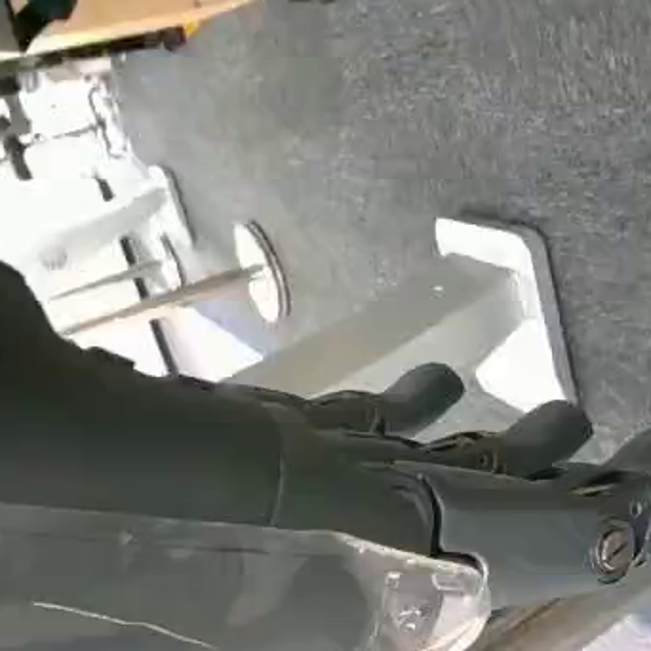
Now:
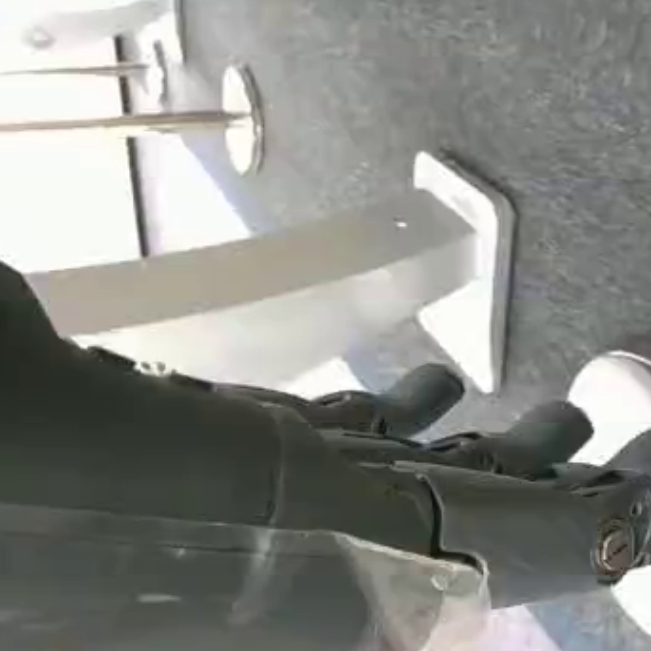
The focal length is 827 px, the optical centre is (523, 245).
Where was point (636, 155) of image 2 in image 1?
[643, 129]
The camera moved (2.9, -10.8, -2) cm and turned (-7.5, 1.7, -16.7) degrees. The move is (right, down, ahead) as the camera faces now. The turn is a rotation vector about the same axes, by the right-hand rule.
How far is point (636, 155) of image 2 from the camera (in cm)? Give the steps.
Same point in image 1: (643, 129)
Lens distortion: small
With the camera's turn undone = (643, 129) rotated by (7.5, -1.7, 16.7) degrees = (666, 55)
Parallax in y = 55 − 155 = -100 px
Pixels from centre = 55 − 245 = -190 px
Depth = (focal length × move down − pixels from centre × move ahead) / parallax = (827 × (-10.8) − (-190) × (-2)) / (-100) = (-8931.6 − 380) / (-100) = -9311.6 / (-100) = 93.1 cm
